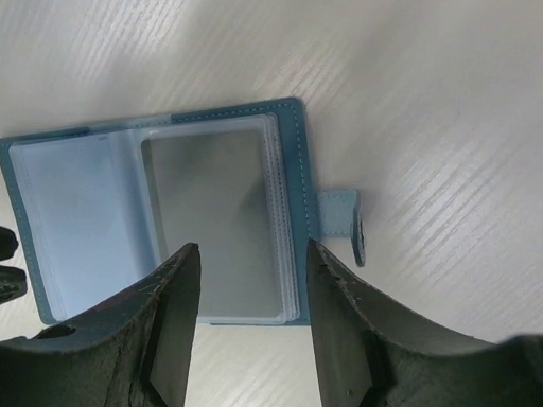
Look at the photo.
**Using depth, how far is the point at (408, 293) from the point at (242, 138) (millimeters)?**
Around 99 millimeters.

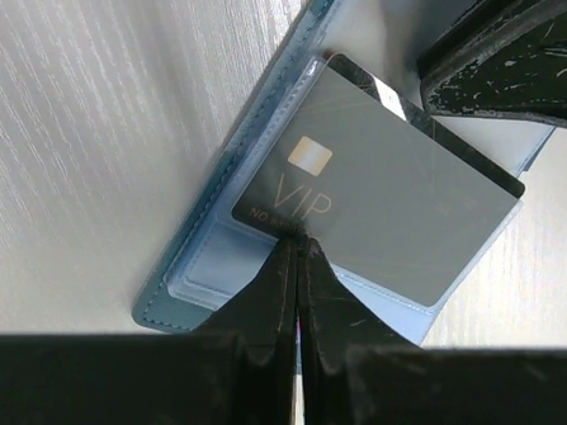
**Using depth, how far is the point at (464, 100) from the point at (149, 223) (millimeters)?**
Around 91 millimeters.

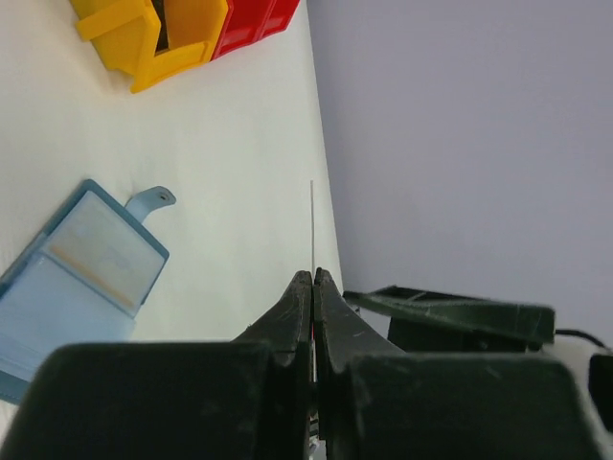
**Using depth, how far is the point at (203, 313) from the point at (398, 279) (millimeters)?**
Around 505 millimeters.

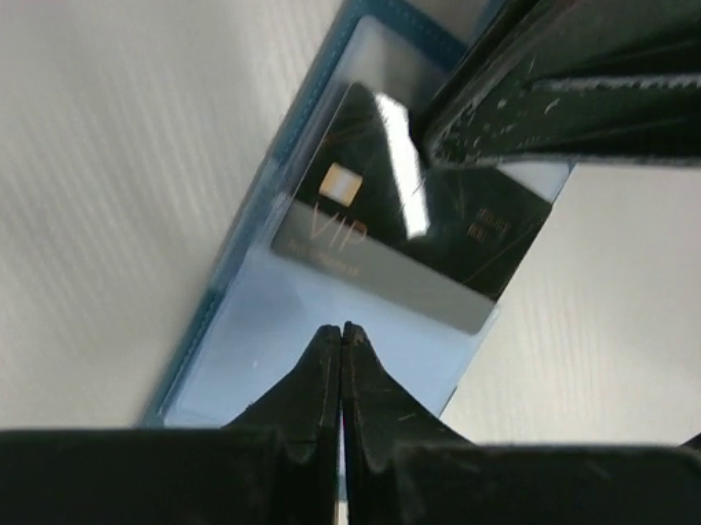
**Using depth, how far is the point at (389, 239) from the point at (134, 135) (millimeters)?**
Around 81 millimeters.

